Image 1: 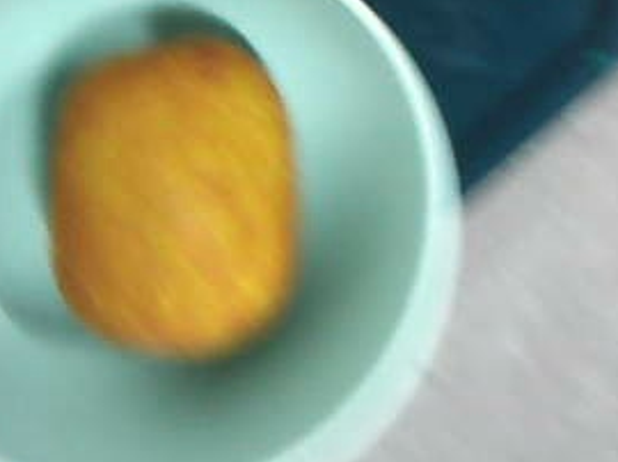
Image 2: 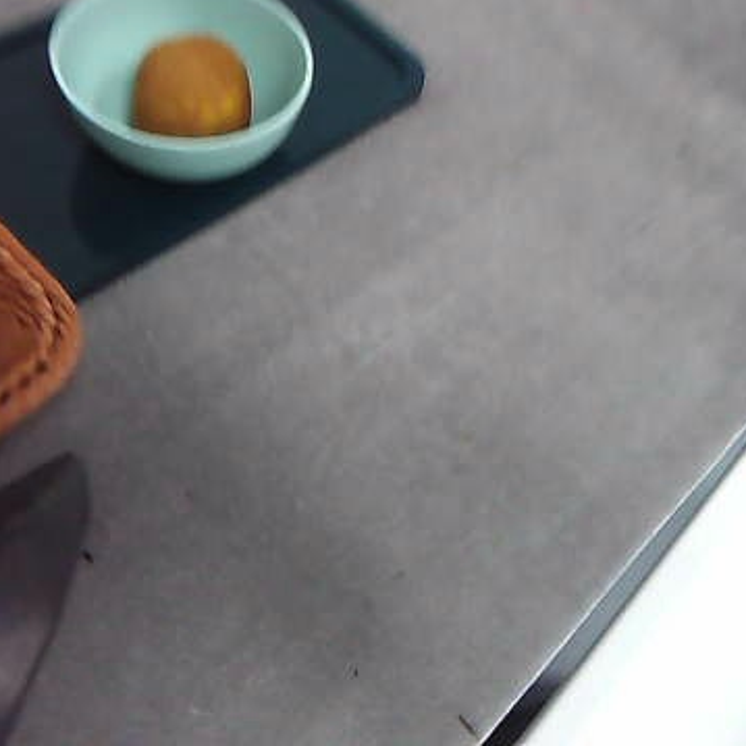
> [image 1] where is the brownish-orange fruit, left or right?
left
